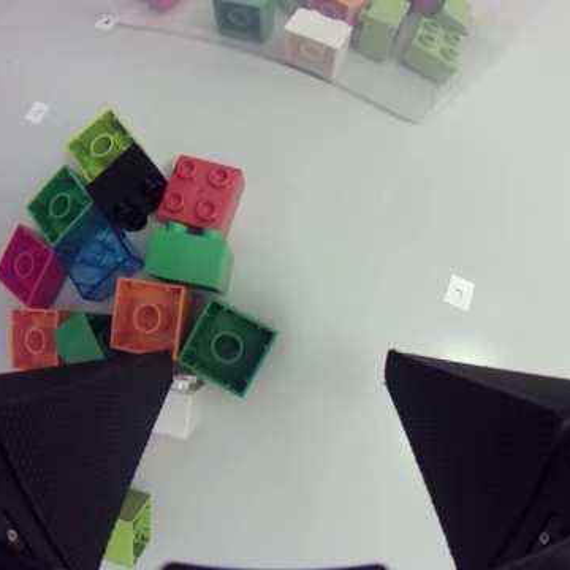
The orange brick at pixel (148, 314) is at a depth of 150 millimeters.
Width-wise, the dark green brick at pixel (228, 344) comes in at 32 millimeters.
The z-distance from the camera to the dark green brick at pixel (228, 344) is 149 millimeters.
The white brick at pixel (176, 415) appears at a camera distance of 130 millimeters.
